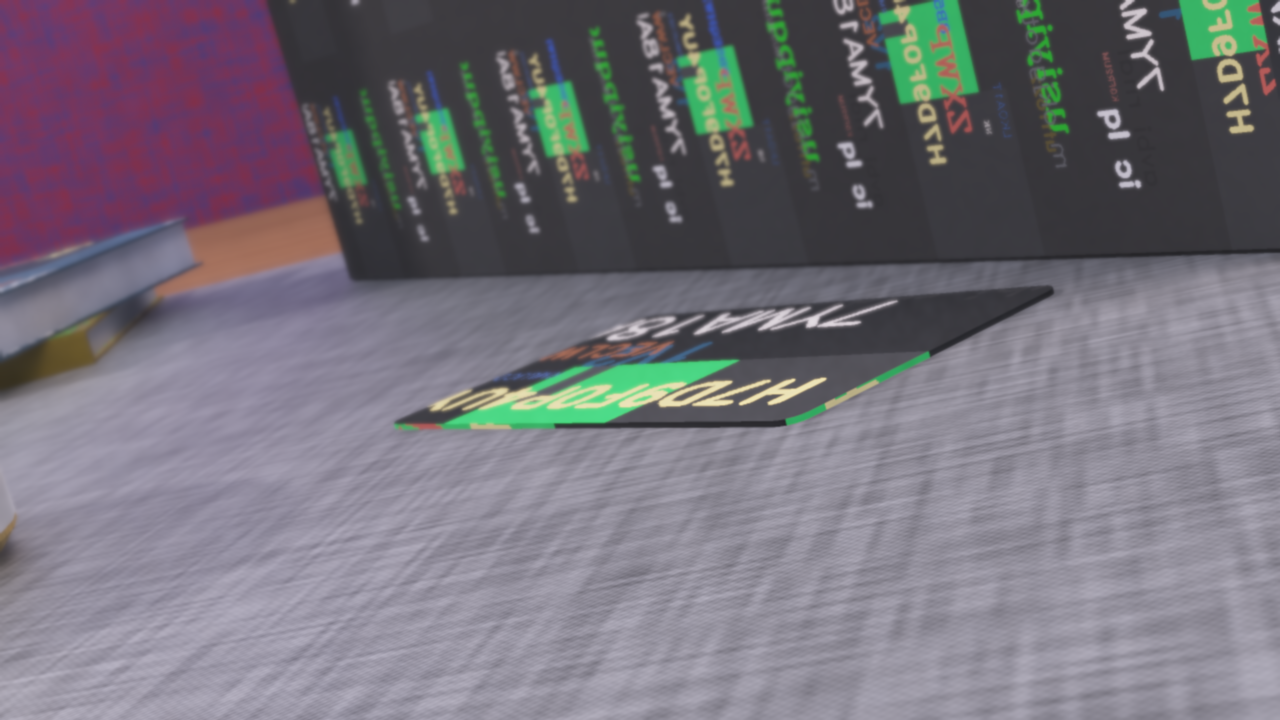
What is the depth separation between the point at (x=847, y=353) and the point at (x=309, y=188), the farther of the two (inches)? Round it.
30 inches

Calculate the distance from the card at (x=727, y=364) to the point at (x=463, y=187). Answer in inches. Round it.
7 inches

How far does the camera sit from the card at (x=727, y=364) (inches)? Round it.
10 inches

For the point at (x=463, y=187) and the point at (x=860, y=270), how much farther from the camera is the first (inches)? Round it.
5 inches

